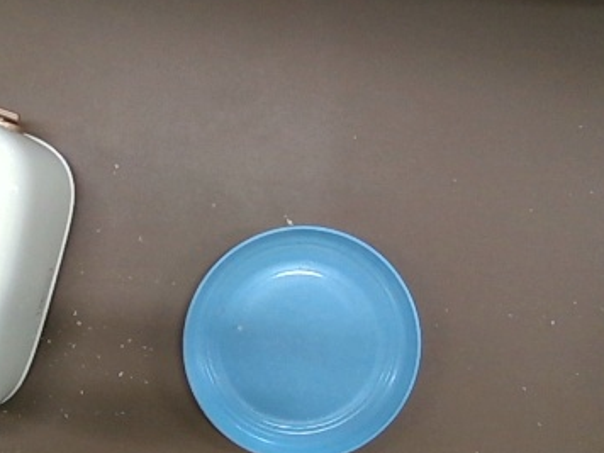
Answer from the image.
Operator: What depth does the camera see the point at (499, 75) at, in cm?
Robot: 60.3 cm from the camera.
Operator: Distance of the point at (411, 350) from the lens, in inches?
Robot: Estimated at 22.4 in.
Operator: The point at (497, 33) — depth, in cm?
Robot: About 60.2 cm.
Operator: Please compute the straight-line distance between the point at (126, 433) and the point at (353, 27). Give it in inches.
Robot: Just about 15.8 in.
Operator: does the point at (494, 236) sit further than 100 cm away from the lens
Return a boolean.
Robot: False
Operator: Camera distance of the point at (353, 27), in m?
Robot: About 0.579 m from the camera.
